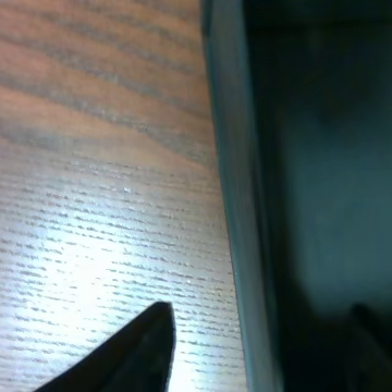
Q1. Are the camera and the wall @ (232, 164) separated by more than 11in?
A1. No.

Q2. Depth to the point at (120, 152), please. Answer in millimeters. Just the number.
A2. 155

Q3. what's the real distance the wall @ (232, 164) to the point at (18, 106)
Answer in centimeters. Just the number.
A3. 8.7

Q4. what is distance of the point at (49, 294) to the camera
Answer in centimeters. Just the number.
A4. 16.8

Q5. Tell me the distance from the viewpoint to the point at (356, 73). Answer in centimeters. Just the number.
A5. 14.3

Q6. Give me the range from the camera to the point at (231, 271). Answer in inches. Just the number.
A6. 6.5

